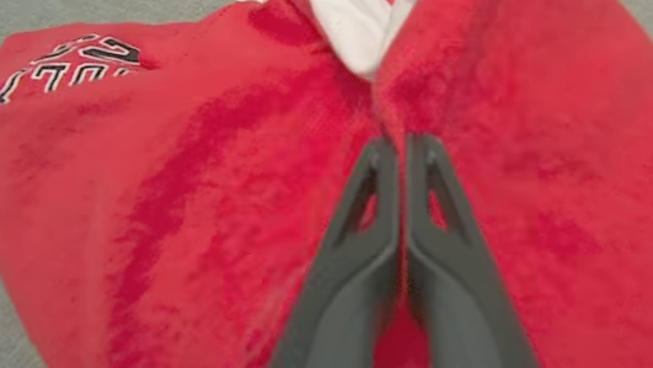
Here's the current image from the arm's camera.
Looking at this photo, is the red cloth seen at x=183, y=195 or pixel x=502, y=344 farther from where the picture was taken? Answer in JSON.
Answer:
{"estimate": "red cloth seen at x=183, y=195"}
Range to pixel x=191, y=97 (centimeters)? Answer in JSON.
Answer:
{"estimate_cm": 18.0}
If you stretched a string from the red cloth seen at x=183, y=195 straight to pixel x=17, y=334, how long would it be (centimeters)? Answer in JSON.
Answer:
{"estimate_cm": 6.7}
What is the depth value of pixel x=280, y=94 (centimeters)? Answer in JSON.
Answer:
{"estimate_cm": 18.4}
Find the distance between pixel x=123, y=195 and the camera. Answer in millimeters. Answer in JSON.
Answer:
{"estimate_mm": 165}
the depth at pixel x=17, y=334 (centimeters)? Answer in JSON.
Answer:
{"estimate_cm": 18.8}
